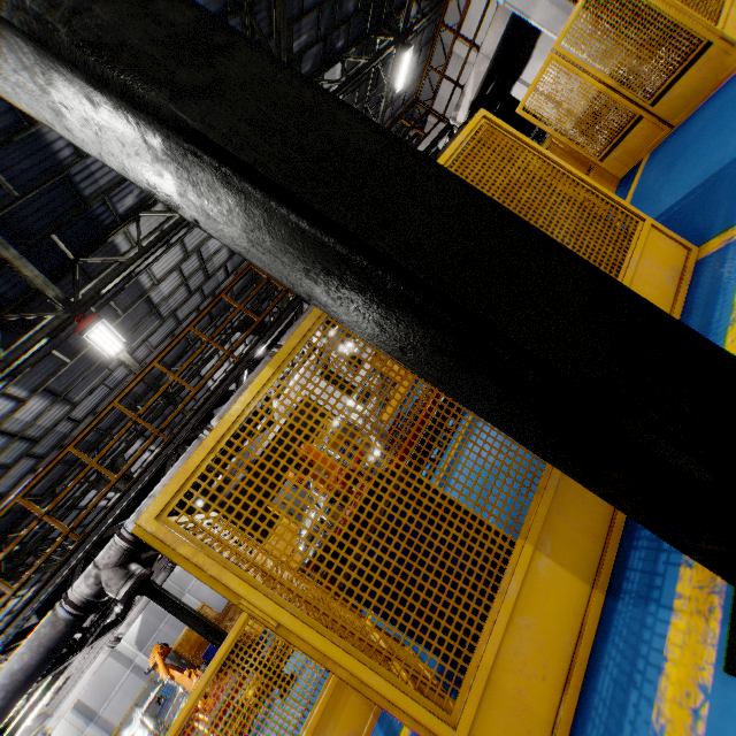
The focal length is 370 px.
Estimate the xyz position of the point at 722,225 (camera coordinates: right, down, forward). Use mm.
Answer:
(2962, -1186, 3072)

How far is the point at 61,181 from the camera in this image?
749cm

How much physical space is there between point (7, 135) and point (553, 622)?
9.89 metres

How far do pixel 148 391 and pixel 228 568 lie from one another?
15888mm

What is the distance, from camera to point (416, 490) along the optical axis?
93.0 inches

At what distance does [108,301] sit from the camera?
10461mm

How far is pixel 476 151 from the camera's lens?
10.1ft

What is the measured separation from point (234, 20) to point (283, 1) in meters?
1.44

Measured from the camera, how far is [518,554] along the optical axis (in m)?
2.01

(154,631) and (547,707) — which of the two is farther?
(154,631)

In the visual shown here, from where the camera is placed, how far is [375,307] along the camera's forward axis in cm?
107

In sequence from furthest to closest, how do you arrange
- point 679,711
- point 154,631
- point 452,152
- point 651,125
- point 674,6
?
1. point 154,631
2. point 651,125
3. point 674,6
4. point 452,152
5. point 679,711

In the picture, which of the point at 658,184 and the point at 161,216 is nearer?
the point at 658,184

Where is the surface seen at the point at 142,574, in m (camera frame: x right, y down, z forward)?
(-3.50, 3.20, 5.70)

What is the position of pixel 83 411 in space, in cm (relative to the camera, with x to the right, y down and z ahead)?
(-966, 146, 1249)

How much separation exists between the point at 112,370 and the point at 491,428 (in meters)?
13.9

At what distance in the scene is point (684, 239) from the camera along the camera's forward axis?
11.4ft

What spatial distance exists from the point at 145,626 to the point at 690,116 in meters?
34.4

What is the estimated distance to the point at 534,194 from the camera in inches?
120

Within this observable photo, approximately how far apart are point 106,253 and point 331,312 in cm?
1096

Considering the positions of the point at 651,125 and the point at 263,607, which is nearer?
the point at 263,607

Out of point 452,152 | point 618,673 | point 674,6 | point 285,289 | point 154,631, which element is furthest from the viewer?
point 154,631

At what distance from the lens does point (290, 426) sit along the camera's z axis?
21219 millimetres
